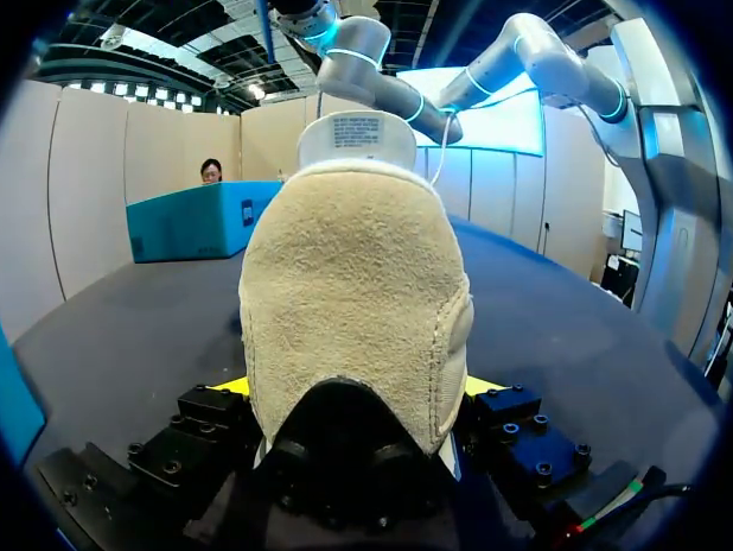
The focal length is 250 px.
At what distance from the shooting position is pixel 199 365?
14.9 cm

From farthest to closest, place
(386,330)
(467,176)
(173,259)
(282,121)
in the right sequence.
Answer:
(282,121) → (467,176) → (173,259) → (386,330)

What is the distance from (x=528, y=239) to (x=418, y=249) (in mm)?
2511

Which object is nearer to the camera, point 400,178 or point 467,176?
point 400,178

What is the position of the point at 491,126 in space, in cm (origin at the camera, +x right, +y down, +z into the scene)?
(85.0, -100.7, 132.4)

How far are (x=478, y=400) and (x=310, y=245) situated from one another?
85 millimetres

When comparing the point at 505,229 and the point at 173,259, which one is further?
the point at 505,229

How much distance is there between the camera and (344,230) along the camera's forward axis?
76 millimetres

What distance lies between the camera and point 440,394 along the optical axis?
0.075m

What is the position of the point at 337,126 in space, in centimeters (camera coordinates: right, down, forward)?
(-1.7, -9.0, 13.1)

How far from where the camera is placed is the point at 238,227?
1.480 ft

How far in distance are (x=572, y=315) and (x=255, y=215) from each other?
61.1 centimetres

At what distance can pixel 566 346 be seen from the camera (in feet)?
0.545

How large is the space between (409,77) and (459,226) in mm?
1483

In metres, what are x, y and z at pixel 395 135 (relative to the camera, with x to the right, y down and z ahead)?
(0.018, -0.085, 0.135)

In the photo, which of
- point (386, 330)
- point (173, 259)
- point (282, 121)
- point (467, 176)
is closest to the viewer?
point (386, 330)

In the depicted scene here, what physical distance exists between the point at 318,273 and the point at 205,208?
425mm

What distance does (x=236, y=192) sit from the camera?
42.6 cm

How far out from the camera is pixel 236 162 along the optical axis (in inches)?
95.65

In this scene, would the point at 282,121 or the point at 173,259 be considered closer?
the point at 173,259

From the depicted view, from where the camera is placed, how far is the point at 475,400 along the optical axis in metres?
0.085

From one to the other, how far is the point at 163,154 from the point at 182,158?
0.246 meters

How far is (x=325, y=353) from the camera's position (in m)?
0.074
